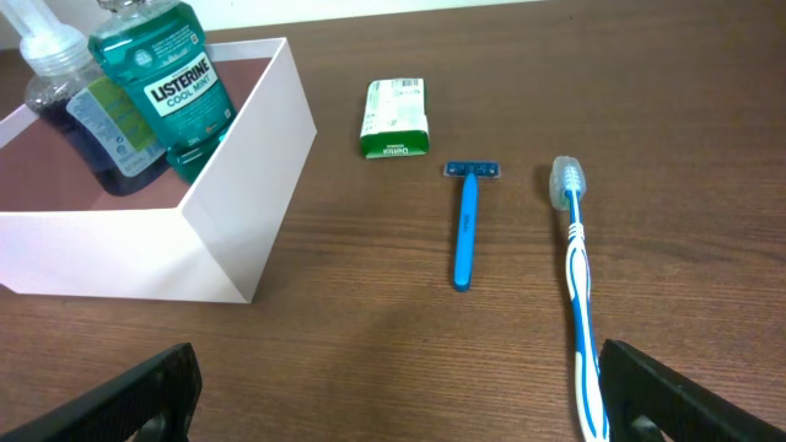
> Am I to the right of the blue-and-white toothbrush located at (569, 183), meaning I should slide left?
no
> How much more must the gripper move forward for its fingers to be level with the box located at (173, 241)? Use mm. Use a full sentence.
The along-axis distance from the fingertips to the box located at (173, 241) works out to 117 millimeters.
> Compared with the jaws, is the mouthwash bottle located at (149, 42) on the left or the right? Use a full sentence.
For alignment with the mouthwash bottle located at (149, 42), the direction of travel is left.
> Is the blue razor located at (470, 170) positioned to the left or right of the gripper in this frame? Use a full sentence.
Horizontally, the blue razor located at (470, 170) is offset from the gripper to the right.
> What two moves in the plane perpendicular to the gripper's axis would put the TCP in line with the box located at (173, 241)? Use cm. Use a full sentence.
To line the gripper up with the box located at (173, 241) in its own frame, it should move 11.7 centimeters to the left and 2.8 centimeters down.
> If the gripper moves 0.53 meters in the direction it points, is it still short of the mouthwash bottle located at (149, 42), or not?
no
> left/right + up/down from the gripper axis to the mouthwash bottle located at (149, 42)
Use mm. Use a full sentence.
The sideways and vertical offset from the gripper's axis to the mouthwash bottle located at (149, 42) is 165 millimeters to the left and 69 millimeters up.
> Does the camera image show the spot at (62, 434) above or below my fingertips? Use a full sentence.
The spot at (62, 434) appears below the fingertips in the camera image.
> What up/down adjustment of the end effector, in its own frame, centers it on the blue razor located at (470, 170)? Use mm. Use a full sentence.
For the arm to point straight at the blue razor located at (470, 170), its up/down shift in the gripper frame is 22 millimeters down.
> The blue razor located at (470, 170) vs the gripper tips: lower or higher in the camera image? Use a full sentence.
In the camera image, the blue razor located at (470, 170) appears higher than the gripper tips.
